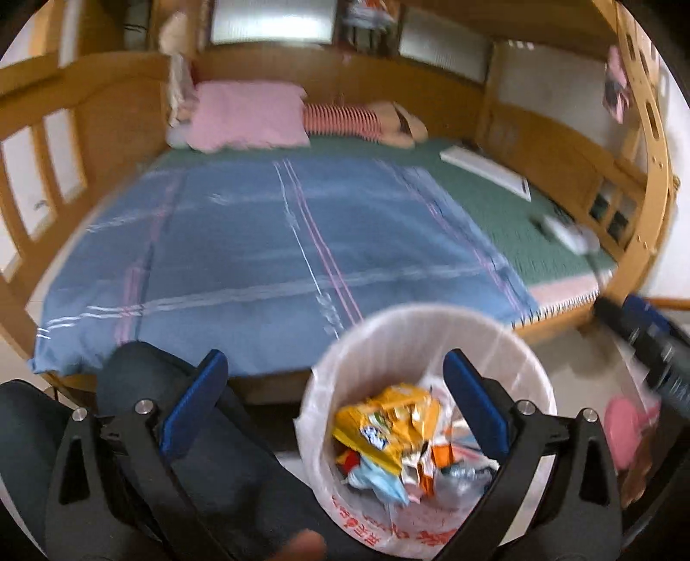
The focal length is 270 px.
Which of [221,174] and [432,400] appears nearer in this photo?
[432,400]

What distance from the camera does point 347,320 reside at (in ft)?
1.21

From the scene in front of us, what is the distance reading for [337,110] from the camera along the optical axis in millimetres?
1117

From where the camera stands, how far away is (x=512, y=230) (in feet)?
2.20

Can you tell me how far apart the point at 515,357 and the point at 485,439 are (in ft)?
0.84

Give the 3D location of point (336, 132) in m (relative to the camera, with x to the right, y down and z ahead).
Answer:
(0.009, -0.692, 1.135)

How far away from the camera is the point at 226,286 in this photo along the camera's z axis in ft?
1.27

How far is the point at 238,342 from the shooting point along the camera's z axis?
0.33 m

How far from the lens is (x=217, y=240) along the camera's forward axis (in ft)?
1.54

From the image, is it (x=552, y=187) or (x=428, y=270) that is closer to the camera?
(x=428, y=270)

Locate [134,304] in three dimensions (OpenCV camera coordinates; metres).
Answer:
(-0.316, 0.042, 0.331)

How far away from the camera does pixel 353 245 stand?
0.50 metres

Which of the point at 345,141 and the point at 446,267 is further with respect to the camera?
the point at 345,141

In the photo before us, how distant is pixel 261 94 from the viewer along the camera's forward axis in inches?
36.97

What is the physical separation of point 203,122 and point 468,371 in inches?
44.25

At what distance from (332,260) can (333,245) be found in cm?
4.3

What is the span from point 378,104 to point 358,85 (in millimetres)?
253

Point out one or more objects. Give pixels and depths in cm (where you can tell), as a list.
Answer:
- yellow snack bag [388,427]: 25.4 cm
- clear bag [431,328]
